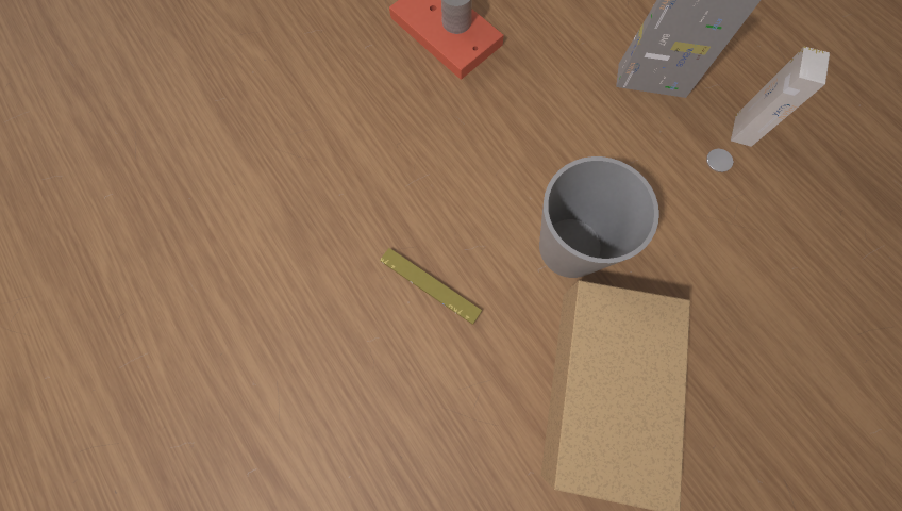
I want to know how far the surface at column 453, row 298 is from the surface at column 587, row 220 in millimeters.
Around 125 millimetres.
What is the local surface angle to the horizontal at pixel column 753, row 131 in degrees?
Around 90 deg.
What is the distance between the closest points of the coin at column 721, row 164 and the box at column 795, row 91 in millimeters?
Around 12 millimetres.
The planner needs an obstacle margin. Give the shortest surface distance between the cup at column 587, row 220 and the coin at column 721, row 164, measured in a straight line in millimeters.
Around 114 millimetres.
